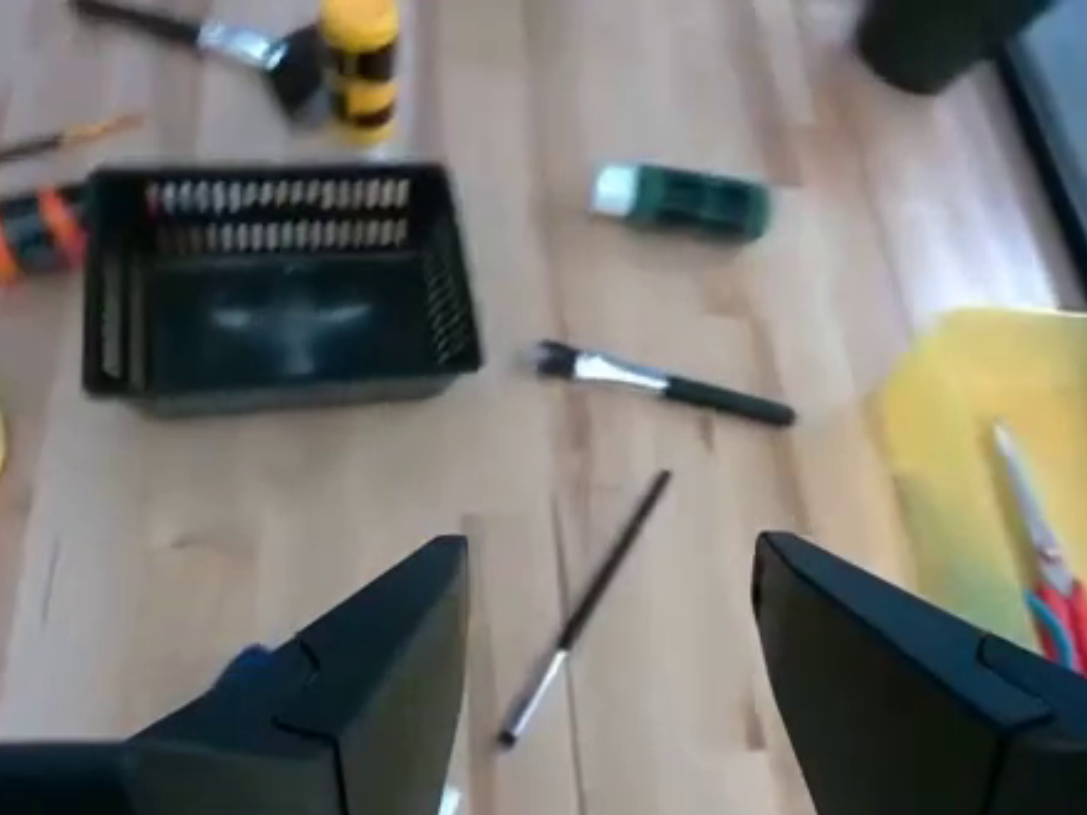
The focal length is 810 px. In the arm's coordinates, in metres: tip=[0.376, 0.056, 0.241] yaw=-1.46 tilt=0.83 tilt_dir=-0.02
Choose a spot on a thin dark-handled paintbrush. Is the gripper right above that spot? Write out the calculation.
Thin dark-handled paintbrush: pixel (526, 704)
Where the gripper would land: (489, 754)
Gap right in the image ≈ 0.014 m
Gap up in the image ≈ 0.021 m
Image right, in the arm's axes = (cos(yaw), sin(yaw)) = (cos(-1.46), sin(-1.46)) = (0.111, -0.994)
Image up, in the arm's axes = (-sin(yaw), cos(yaw)) = (0.994, 0.111)
Move = gap right × image right + gap up × image up = 0.014 × (0.111, -0.994) + 0.021 × (0.994, 0.111) = (0.022, -0.012) m
New position = tip + move = (0.376, 0.056) + (0.022, -0.012) = (0.398, 0.044) m
Length of the move = √(0.022² + (-0.012)²) = 0.025 m
Lined up (within 0.02 m)? 0.025 ≥ 0.02, so no
